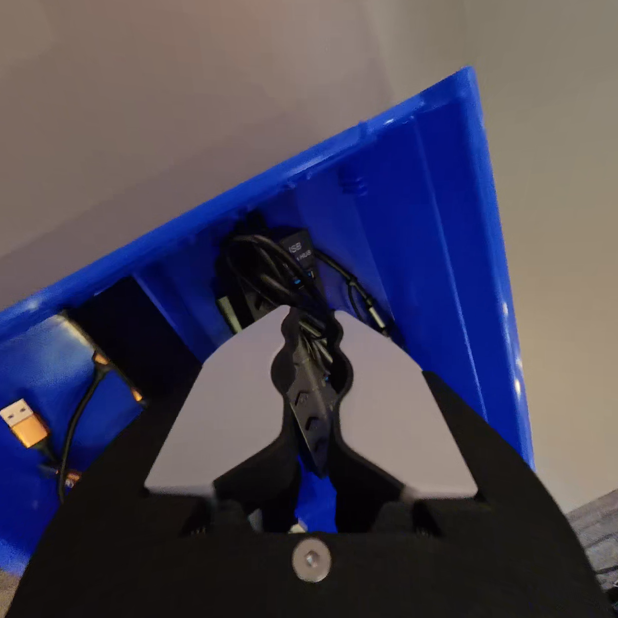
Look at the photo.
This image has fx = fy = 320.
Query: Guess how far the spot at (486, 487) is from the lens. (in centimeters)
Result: 6.1 cm.
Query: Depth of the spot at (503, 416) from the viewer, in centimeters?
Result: 16.5 cm.
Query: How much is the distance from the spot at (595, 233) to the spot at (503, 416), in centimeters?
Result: 18.3 cm.
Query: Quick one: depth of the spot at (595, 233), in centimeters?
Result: 25.1 cm.
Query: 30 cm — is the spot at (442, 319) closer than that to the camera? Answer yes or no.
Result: Yes.
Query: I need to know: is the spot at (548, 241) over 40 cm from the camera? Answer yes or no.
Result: No.
